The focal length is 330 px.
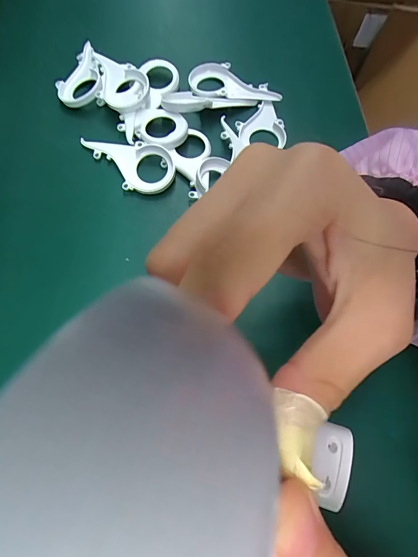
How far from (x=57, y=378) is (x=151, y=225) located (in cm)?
14.1

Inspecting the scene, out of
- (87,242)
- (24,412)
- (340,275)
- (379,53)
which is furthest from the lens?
(379,53)

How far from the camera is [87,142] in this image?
30.8cm

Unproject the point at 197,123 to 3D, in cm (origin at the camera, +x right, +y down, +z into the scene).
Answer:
(-1.1, -15.1, 32.2)

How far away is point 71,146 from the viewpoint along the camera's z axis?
31.2 centimetres

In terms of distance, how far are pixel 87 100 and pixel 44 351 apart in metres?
0.239

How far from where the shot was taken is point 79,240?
0.903 ft

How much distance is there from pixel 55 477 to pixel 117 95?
329 millimetres

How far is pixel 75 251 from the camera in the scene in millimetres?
271

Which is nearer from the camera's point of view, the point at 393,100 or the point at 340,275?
the point at 340,275

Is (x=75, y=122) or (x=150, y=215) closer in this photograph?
(x=150, y=215)

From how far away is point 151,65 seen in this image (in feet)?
1.146

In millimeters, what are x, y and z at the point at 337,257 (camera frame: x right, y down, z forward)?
(41, -7, 104)

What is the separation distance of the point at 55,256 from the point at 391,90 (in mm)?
826

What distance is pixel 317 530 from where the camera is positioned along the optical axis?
0.073 metres

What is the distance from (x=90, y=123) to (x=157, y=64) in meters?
0.098

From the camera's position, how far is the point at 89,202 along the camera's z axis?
290 millimetres

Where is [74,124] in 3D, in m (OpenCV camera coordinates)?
(-0.130, -0.149, 0.320)

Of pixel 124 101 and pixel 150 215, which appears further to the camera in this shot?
pixel 124 101

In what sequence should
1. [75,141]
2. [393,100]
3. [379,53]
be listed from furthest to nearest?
[393,100], [379,53], [75,141]

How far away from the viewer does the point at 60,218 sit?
28.3 cm

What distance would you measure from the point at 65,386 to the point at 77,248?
0.109 metres

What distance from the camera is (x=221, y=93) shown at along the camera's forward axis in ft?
1.084
